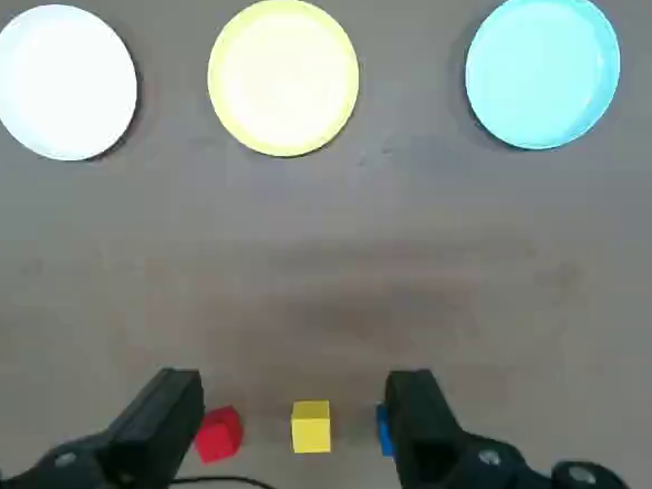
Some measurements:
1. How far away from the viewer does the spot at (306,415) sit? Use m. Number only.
0.563
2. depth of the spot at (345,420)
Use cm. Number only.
60.9
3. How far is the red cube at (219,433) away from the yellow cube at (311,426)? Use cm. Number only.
12.0
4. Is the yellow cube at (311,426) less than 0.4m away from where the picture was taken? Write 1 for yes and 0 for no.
0
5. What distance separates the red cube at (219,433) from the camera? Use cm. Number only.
55.6
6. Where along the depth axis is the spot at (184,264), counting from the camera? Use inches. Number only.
22.7
